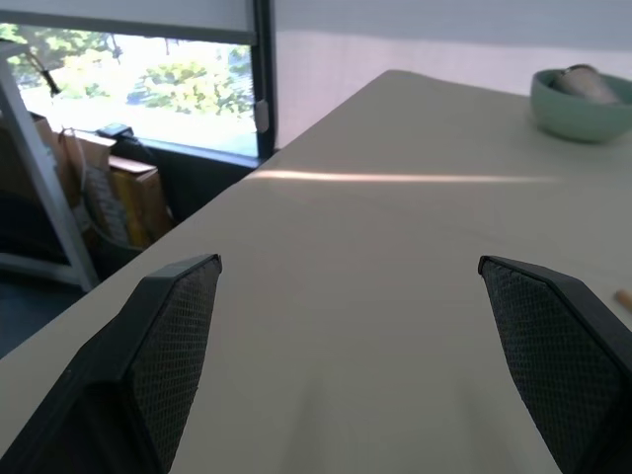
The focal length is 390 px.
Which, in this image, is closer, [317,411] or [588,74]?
[317,411]

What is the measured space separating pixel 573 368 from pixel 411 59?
2.954ft

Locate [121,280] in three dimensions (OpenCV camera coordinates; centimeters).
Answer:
(-13.0, 2.7, 26.0)

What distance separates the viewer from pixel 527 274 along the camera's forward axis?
0.083m

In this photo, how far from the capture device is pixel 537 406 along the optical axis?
7.7 cm

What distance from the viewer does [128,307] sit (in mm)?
68

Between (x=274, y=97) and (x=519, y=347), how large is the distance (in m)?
1.061

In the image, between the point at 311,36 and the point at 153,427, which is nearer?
the point at 153,427

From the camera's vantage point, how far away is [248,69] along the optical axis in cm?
106.3

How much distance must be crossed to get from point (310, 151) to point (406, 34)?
0.562 metres

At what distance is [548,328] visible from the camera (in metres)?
0.074

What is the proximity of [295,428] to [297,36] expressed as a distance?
0.953 meters

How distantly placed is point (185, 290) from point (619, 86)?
61.8cm

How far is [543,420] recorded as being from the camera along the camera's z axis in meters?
0.075

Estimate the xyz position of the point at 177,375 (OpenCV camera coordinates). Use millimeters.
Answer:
(-26, 25, 73)

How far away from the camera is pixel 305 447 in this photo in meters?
0.167

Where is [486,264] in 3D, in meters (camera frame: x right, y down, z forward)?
(0.045, 0.006, 0.102)

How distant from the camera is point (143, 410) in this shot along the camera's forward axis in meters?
0.061

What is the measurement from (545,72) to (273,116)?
0.712 metres

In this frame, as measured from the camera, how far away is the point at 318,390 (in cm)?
19.1

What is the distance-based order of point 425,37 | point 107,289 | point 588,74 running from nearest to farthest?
point 107,289
point 588,74
point 425,37

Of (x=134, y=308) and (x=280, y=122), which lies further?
(x=280, y=122)

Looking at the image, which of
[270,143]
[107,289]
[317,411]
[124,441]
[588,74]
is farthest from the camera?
[270,143]
